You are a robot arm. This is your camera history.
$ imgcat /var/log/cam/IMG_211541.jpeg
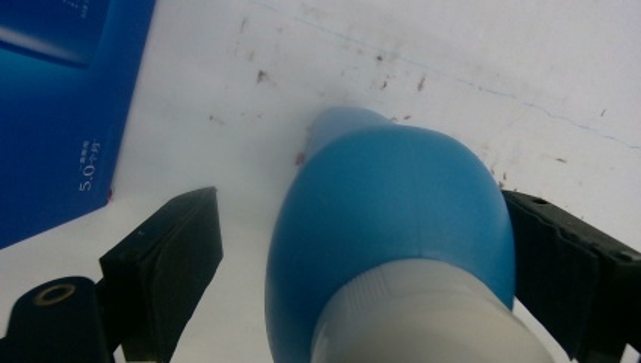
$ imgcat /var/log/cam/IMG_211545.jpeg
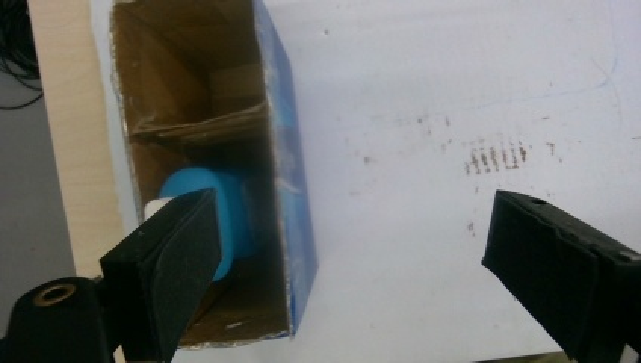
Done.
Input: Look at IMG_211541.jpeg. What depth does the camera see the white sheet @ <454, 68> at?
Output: About 21.3 centimeters.
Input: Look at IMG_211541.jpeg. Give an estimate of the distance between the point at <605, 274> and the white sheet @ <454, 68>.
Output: About 17.9 centimeters.
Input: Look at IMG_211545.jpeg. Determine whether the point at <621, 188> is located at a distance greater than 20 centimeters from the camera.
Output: Yes.
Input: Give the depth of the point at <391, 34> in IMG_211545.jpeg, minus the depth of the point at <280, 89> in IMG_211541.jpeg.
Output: 16.6 centimeters.
